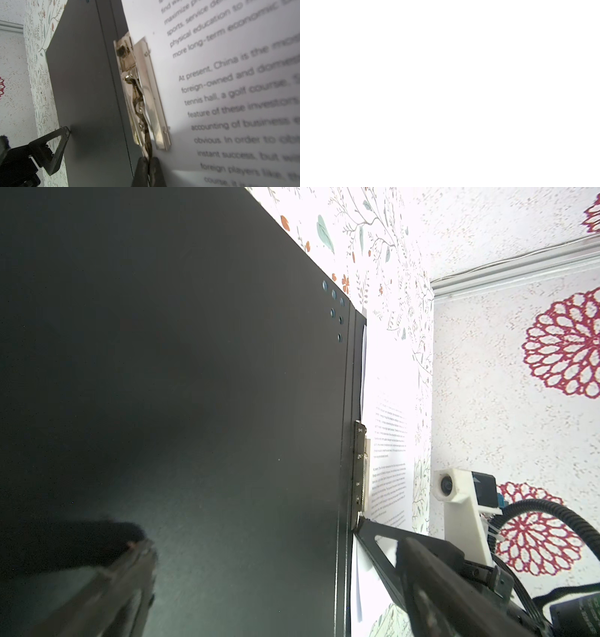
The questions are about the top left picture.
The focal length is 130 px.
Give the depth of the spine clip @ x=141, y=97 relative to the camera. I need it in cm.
Approx. 9.9 centimetres
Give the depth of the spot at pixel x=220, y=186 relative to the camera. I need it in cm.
Approx. 7.1 centimetres
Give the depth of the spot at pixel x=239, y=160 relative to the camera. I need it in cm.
Approx. 6.3 centimetres
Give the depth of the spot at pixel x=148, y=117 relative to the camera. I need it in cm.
Approx. 9.7 centimetres
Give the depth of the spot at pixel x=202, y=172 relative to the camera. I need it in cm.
Approx. 7.6 centimetres
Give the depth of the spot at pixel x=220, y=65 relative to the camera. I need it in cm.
Approx. 6.3 centimetres
